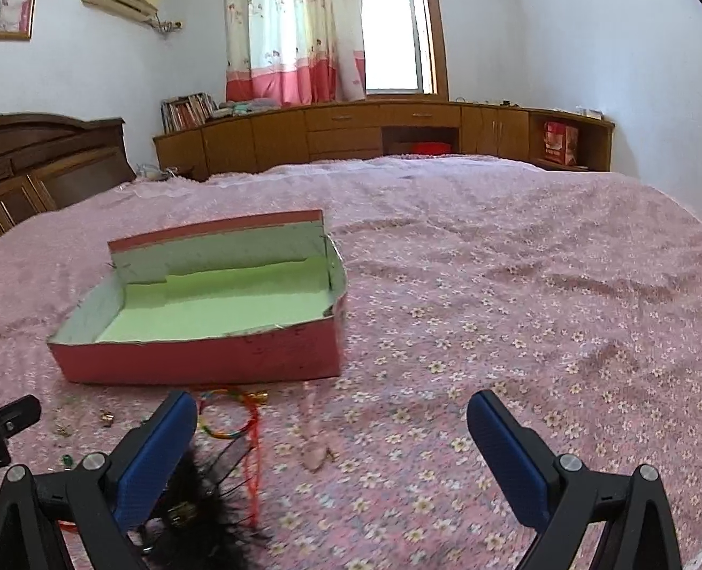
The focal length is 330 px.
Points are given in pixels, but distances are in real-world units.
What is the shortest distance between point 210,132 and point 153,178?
0.579 m

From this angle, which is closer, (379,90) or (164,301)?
(164,301)

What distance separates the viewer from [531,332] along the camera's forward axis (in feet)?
0.808

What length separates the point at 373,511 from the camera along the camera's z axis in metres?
0.140

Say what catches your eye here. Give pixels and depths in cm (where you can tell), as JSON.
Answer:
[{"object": "pale pink trinket", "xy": [317, 455], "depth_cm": 17.7}, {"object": "multicoloured cord bracelet", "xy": [228, 415]}, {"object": "black feather hair clip", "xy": [207, 527], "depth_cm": 10.3}]

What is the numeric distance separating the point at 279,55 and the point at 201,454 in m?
2.646

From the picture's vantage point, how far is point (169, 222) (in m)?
0.568

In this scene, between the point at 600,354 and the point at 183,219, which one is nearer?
the point at 600,354

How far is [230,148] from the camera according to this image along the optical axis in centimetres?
205.7

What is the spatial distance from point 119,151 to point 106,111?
311 mm

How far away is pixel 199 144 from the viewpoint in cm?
201.6

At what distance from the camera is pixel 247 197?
627 millimetres

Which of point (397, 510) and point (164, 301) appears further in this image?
point (164, 301)

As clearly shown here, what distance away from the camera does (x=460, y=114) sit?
6.692 feet

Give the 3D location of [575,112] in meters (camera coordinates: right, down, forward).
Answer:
(1.479, -1.133, 1.550)

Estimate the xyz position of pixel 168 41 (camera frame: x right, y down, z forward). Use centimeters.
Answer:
(-146.6, -206.2, 185.6)

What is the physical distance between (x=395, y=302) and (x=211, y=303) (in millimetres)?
196

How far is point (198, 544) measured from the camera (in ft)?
0.314
